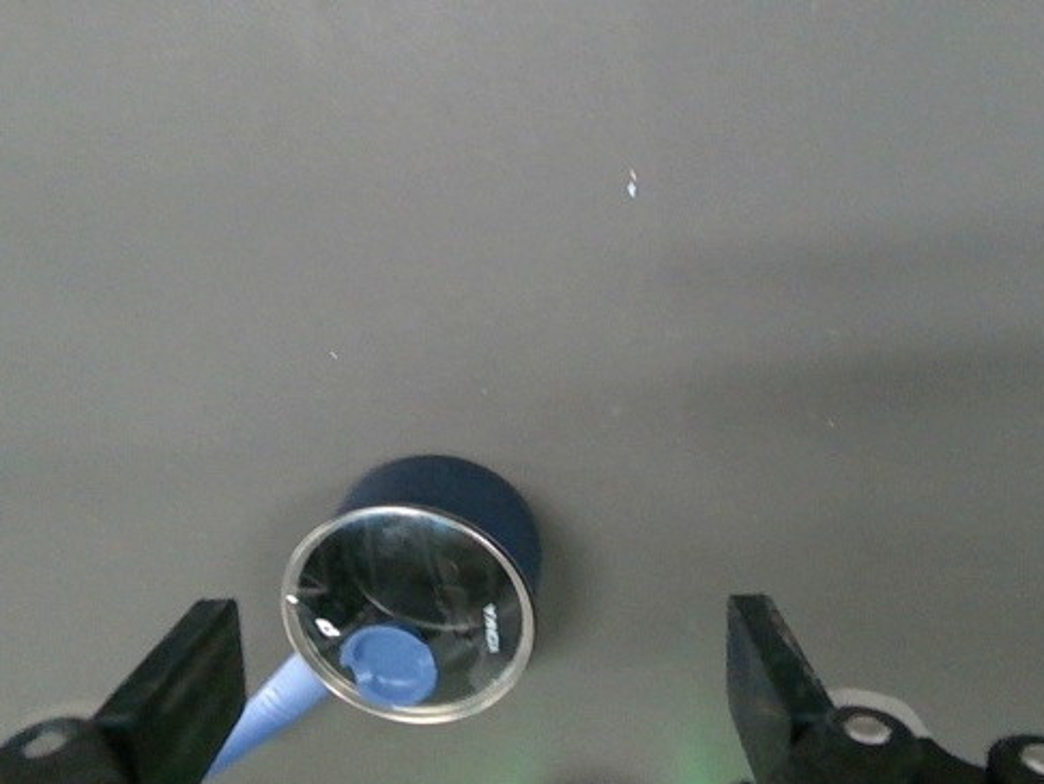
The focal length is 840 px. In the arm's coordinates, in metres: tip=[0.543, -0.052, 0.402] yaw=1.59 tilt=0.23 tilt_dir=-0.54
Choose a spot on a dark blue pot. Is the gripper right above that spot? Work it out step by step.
Dark blue pot: pixel (422, 583)
Spot straight below the gripper: (598, 258)
Offset right in the picture ≈ -0.113 m
Offset up in the picture ≈ -0.206 m
Picture right, in the arm's axes = (cos(yaw), sin(yaw)) = (cos(1.59), sin(1.59)) = (-0.019, 1.000)
Picture up, in the arm's axes = (-sin(yaw), cos(yaw)) = (-1.000, -0.019)
Move = offset right × picture right + offset up × picture up = -0.113 × (-0.019, 1.000) + (-0.206) × (-1.000, -0.019) = (0.208, -0.109) m
Goal = tip + move = (0.543, -0.052) + (0.208, -0.109) = (0.751, -0.161) m
Length of the move = √(0.208² + (-0.109)²) = 0.235 m
Lined up (within 0.02 m)? 0.235 ≥ 0.02, so no
